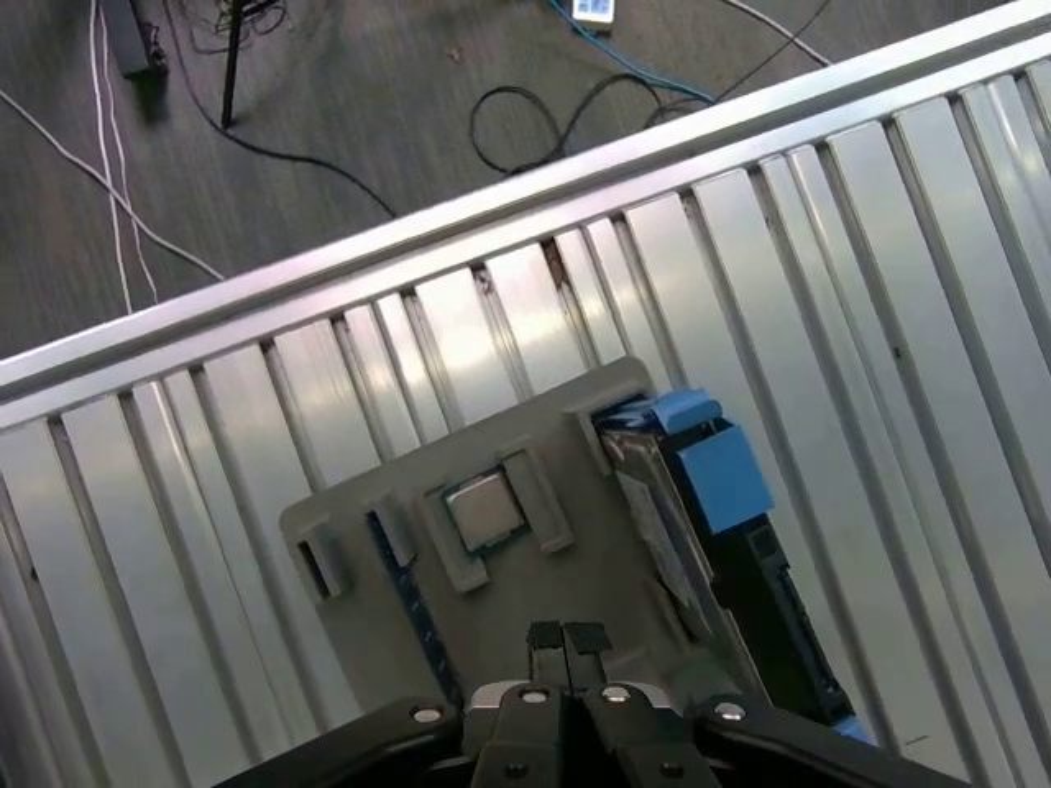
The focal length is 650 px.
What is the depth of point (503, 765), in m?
0.088
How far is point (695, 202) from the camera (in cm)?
35.8
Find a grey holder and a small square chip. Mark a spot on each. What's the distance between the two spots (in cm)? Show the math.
Grey holder: at (526, 435), depth ≈ 33.5 cm
Small square chip: at (486, 511), depth ≈ 32.8 cm
Offset across the image ≈ 4.2 cm
Depth offset = 33.5 − 32.8 = 0.7 cm
Total distance = √(offset across the image² + depth offset²) = √(4.2² + 0.7²) = 4.3 cm
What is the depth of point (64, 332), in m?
1.190
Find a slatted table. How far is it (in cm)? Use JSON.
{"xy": [920, 294], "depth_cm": 35.4}
